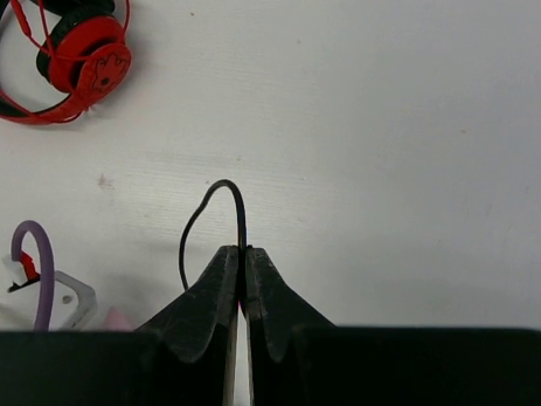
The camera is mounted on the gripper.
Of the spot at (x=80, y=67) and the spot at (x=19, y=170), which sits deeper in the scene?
spot at (x=19, y=170)
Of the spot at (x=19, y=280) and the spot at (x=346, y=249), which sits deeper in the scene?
spot at (x=346, y=249)
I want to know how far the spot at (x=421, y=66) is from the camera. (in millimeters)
445
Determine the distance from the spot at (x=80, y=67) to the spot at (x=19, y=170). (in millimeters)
148
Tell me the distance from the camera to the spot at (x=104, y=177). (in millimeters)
463
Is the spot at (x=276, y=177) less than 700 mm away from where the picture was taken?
Yes
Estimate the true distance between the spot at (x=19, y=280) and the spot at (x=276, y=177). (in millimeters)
239
